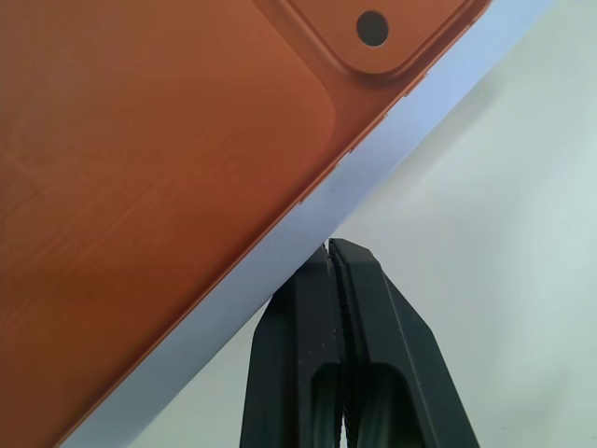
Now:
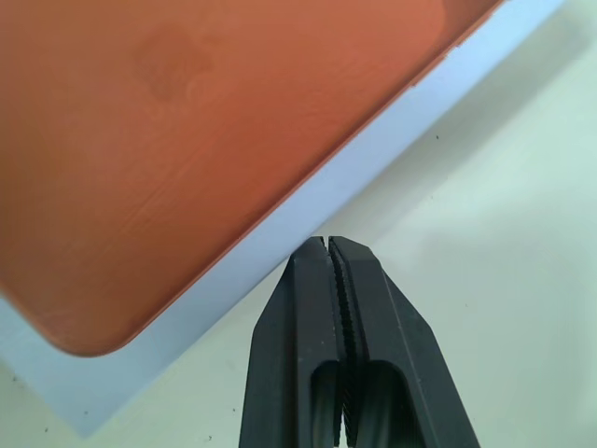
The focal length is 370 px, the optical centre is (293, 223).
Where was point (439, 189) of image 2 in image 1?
hidden
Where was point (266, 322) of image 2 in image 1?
on the gripper
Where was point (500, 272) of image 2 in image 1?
hidden
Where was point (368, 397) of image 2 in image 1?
on the gripper
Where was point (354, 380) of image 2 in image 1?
on the gripper
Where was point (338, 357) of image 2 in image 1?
on the gripper
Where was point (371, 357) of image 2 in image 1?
on the gripper
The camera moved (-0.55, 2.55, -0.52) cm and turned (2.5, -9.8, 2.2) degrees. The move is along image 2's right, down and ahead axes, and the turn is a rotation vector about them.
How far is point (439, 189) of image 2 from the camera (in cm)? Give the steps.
Same point in image 1: hidden, so can't triangulate
Estimated depth ≈ 12.7 cm
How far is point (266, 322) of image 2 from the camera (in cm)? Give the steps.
Same point in image 1: it moves with the camera, so can't triangulate
Estimated depth ≈ 6.8 cm
